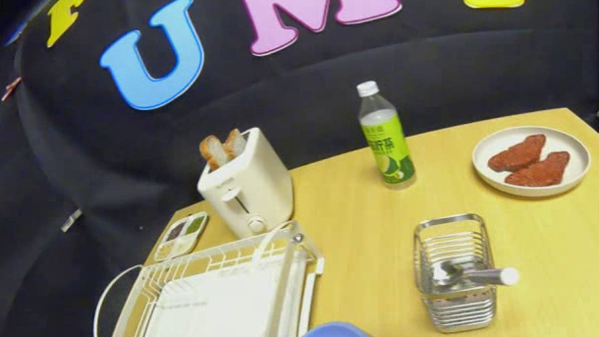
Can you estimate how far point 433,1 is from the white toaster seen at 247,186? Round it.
0.59 m.

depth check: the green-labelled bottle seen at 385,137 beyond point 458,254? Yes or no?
Yes.

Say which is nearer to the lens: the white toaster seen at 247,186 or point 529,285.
Point 529,285.

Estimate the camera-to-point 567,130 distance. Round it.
0.48 m.

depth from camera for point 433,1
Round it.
0.60 m.

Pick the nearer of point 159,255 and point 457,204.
Point 457,204.

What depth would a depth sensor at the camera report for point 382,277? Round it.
0.39 m.

